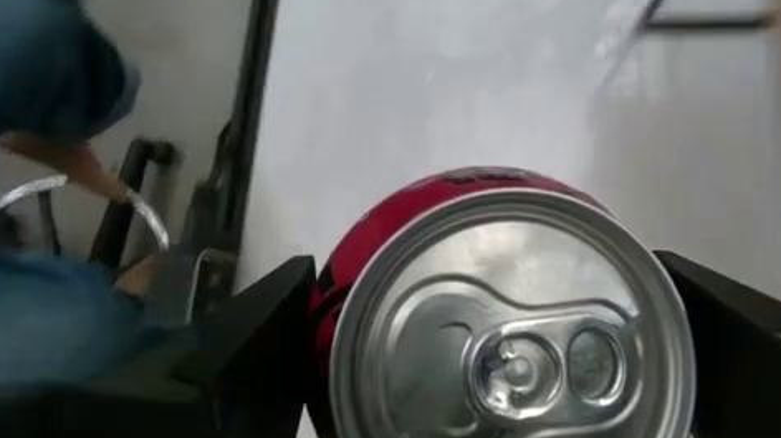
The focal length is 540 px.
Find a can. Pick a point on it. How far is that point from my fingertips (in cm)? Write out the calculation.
Where the fingertips would meet: at (488, 290), depth ≈ 10.9 cm
Can: at (507, 374), depth ≈ 7.5 cm
Forward = object depth - fingertip depth = 7.5 - 10.9 = -3.4 cm
Right of the fingertips ≈ -0.1 cm
Down from the fingertips ≈ 0.6 cm
Total distance = √(forward² + right² + down²) = √((-3.4)² + (-0.1)² + 0.6²) = 3.5 cm
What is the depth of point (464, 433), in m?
0.073
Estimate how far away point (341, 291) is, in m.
0.084
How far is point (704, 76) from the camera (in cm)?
34.7
